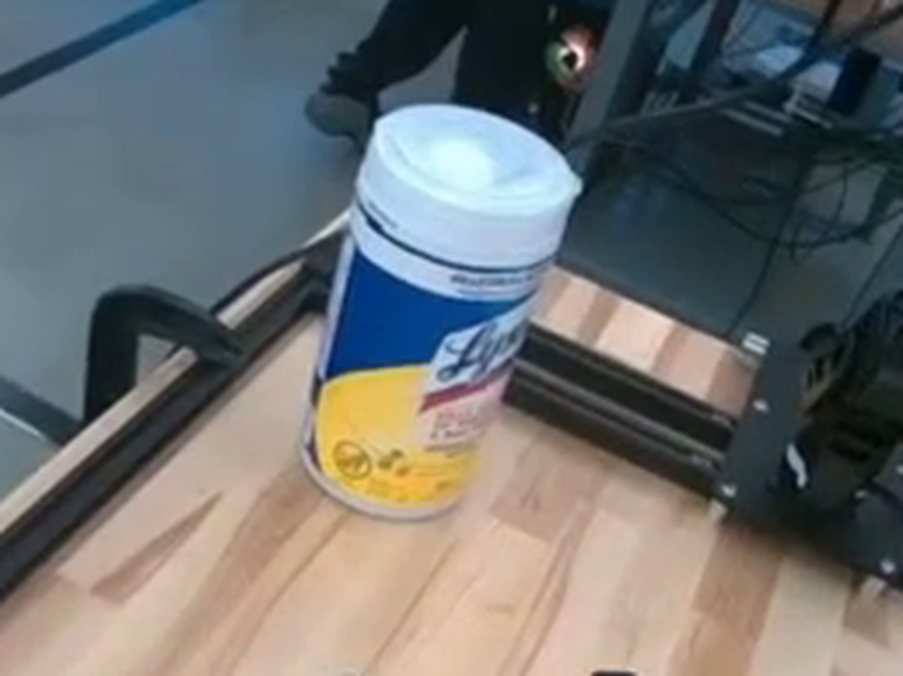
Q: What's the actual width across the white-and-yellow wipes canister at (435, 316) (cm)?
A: 10 cm
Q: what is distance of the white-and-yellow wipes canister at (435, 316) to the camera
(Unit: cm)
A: 57 cm
